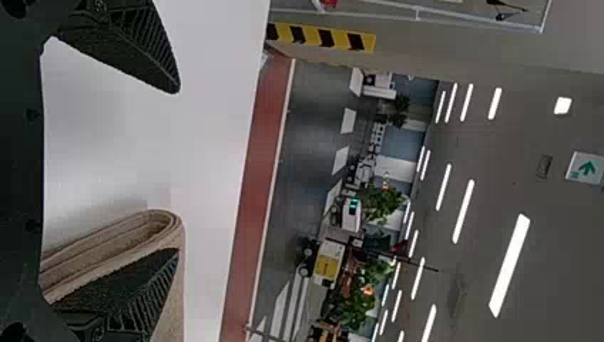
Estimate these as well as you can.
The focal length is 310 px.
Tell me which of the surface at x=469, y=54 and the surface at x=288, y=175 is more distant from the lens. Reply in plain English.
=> The surface at x=288, y=175 is deeper.
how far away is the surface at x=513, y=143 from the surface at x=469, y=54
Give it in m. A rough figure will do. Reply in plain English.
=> 3.4 metres
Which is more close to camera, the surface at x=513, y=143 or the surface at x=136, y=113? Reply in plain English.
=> Closer: the surface at x=136, y=113
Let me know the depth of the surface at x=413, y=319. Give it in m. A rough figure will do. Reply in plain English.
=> Around 7.7 metres.
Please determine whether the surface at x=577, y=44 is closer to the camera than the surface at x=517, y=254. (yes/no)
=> Yes
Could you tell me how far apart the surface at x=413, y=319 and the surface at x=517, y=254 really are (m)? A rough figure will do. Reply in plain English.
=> It's about 5.1 metres.
